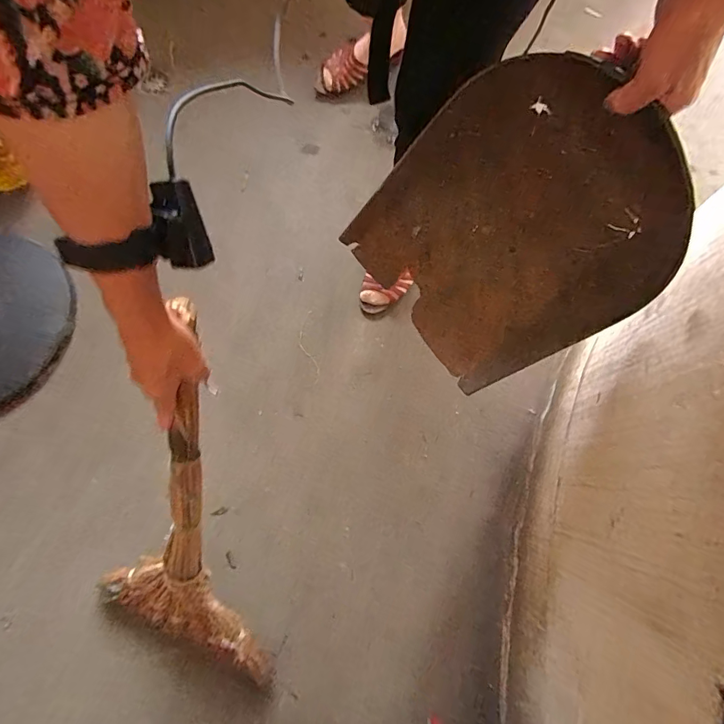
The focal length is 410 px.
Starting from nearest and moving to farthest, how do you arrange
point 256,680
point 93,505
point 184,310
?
point 184,310 → point 256,680 → point 93,505

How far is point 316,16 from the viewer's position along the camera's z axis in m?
1.045

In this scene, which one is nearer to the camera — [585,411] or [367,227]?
[367,227]

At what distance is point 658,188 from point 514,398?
0.431m

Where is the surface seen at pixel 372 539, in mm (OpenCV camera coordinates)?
(20, 320, 738)

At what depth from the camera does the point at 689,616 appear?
1.021 feet

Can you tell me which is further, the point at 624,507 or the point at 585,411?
the point at 585,411

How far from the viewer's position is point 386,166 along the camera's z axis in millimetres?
915

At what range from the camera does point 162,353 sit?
0.355 m

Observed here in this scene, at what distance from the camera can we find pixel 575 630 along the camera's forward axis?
0.469m

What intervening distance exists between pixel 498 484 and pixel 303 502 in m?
0.359

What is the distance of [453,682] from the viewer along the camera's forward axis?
2.184 feet

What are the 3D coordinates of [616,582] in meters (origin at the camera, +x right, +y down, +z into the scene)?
(0.254, 0.221, 0.410)

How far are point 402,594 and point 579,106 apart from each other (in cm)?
75.7

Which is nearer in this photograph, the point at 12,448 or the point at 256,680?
the point at 256,680

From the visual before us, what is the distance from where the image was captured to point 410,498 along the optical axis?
0.755m

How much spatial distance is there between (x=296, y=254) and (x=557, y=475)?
2.101ft

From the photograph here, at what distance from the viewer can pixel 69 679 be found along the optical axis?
27.07 inches

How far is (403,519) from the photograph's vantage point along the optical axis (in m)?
0.746

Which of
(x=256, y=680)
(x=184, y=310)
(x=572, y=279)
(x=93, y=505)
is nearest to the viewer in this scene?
(x=184, y=310)

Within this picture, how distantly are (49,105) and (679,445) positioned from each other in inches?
19.99

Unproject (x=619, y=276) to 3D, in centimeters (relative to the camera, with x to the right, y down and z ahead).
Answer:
(27.7, -9.2, 44.0)

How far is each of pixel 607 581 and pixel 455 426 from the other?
381 mm
